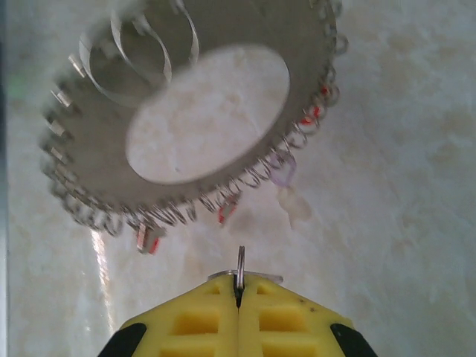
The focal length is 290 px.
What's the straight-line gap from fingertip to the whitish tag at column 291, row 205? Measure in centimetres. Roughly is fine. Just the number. 21
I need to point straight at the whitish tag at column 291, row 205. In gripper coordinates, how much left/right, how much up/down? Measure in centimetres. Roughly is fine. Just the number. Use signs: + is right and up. [5, -8]
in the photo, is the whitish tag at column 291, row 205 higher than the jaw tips yes
